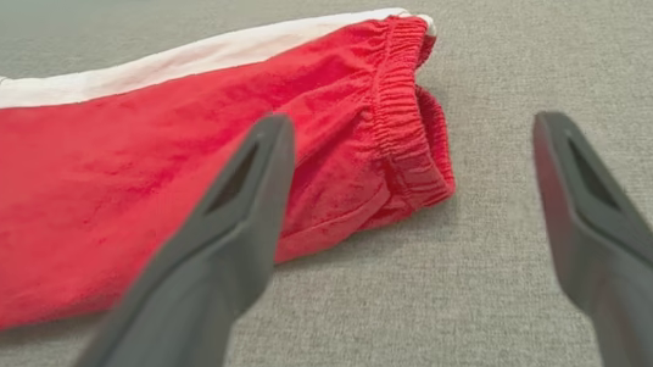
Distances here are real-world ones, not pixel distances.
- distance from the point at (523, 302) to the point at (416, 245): 5 cm
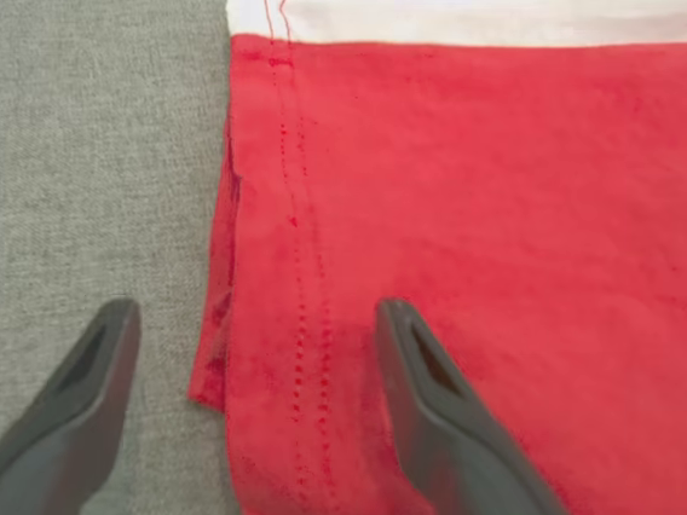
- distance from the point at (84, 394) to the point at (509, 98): 14 cm
